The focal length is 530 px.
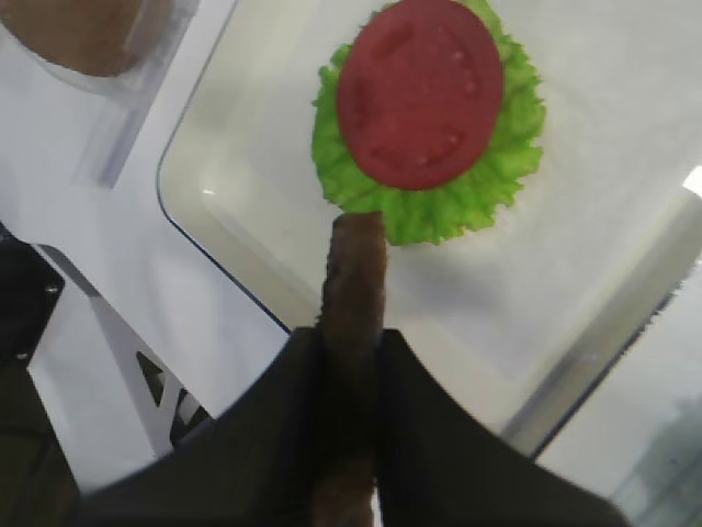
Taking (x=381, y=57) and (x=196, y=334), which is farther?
(x=196, y=334)

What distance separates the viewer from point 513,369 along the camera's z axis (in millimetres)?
254

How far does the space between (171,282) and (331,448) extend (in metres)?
0.28

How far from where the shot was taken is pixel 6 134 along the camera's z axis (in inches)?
16.94

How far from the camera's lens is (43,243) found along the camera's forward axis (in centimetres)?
41.3

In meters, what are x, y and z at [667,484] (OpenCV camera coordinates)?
(0.133, 0.101, 0.228)

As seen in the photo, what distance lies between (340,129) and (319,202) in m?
0.05

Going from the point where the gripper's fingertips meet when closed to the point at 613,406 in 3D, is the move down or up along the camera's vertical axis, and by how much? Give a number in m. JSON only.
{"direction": "down", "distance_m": 0.045}

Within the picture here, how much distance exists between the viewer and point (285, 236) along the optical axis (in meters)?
0.31

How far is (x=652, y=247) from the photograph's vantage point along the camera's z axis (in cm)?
22.8

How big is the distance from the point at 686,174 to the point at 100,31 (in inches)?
12.25

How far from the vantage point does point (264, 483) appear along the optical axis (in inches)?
2.38

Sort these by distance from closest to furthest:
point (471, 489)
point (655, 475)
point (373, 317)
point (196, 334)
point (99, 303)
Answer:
point (471, 489) → point (373, 317) → point (655, 475) → point (196, 334) → point (99, 303)

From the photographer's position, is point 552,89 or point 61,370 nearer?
point 552,89

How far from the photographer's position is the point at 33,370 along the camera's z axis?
45.7cm

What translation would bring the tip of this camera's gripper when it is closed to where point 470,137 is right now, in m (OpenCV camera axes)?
(0.051, -0.073, 0.111)

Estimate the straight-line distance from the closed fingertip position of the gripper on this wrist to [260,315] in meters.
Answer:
0.21

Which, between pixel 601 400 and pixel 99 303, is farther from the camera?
pixel 99 303

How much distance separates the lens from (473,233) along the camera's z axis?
0.26 meters

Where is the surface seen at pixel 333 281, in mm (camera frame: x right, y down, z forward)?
(-4, 8, 116)

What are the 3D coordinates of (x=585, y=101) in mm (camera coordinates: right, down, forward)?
(102, -64, 238)

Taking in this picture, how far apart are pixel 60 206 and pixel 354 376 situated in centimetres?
37.2

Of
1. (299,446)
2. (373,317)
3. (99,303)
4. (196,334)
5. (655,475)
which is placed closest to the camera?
(299,446)

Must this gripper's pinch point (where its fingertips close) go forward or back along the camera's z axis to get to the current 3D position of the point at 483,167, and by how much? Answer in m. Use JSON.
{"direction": "forward", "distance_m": 0.115}

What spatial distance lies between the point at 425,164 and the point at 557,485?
0.19 m

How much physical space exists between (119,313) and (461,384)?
247 mm

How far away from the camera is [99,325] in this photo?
1.358 ft
